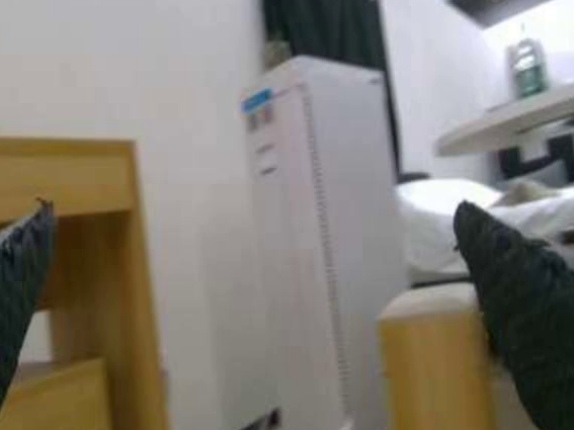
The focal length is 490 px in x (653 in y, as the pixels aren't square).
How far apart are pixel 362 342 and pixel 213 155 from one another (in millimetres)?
867

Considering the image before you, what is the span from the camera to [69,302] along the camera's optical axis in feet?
3.38

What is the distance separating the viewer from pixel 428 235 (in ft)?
8.57

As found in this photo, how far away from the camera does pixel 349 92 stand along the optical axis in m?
1.80

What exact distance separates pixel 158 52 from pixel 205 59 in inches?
10.17

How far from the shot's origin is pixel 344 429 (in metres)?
1.58

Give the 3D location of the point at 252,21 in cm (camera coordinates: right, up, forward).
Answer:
(-17.7, 71.3, 242.4)

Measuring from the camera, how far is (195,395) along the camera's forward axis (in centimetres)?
187.6

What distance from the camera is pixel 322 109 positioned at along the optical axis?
5.412 ft

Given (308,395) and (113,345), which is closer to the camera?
(113,345)

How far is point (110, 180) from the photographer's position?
875mm

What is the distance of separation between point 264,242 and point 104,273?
809 millimetres

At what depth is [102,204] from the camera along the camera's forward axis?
85.5 centimetres

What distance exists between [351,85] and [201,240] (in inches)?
29.06

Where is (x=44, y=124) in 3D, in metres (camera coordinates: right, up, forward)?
(-0.771, 0.216, 1.470)

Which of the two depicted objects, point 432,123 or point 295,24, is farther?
point 432,123
